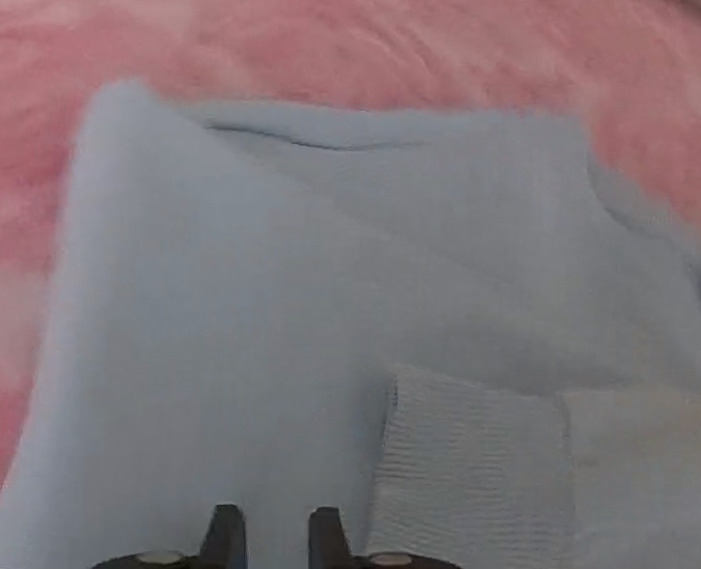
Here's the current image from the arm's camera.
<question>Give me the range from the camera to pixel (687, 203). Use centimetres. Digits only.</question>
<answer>32.1</answer>
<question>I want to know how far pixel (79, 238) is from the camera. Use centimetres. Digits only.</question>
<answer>19.9</answer>
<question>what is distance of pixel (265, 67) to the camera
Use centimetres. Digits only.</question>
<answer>28.4</answer>
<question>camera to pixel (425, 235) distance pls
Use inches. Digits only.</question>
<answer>9.9</answer>
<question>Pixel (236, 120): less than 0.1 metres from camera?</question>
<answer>No.</answer>
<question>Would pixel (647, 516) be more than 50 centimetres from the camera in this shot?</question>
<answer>No.</answer>
